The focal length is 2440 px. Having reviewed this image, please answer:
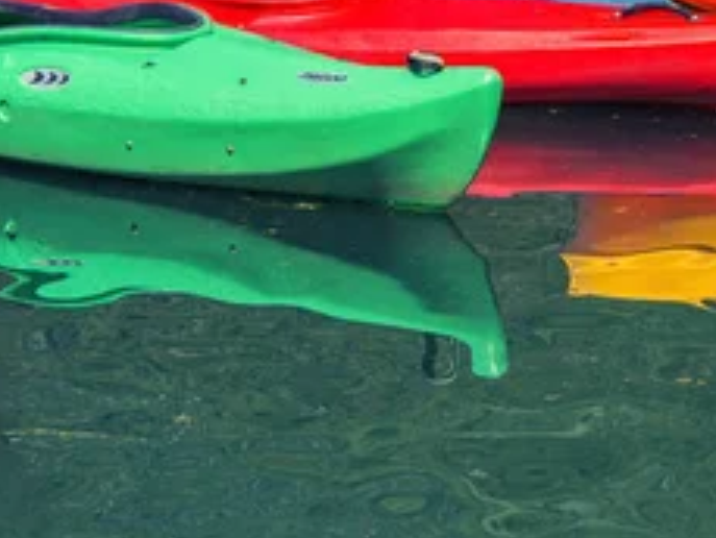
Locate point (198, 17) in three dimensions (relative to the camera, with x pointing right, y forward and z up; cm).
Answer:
(-55, 832, 86)

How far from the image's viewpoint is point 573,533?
5.71 m

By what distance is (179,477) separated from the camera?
6.09 m

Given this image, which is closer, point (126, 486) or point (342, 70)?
point (126, 486)

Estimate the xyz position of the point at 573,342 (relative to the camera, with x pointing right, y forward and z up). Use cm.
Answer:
(60, 682, -21)

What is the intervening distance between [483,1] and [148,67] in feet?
4.64

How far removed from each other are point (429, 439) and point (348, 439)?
0.69 ft

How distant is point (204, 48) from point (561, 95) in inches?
52.4

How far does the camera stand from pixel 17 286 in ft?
24.5

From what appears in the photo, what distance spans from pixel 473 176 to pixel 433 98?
0.37 m

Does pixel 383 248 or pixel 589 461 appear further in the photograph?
pixel 383 248

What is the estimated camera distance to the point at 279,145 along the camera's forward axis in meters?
7.86

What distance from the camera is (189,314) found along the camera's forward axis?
7.17m

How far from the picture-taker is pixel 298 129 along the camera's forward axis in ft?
25.6

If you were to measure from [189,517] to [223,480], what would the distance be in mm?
218

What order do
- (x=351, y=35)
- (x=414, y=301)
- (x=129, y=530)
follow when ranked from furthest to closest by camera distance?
(x=351, y=35) → (x=414, y=301) → (x=129, y=530)

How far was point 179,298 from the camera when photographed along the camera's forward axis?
729 centimetres

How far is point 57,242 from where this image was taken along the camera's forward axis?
7886 mm

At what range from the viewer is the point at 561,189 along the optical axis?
26.6 feet

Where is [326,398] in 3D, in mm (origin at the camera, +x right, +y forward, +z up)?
(-84, 6540, -348)

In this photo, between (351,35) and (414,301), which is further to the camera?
(351,35)

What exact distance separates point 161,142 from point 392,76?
2.74 ft

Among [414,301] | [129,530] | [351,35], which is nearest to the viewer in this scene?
[129,530]
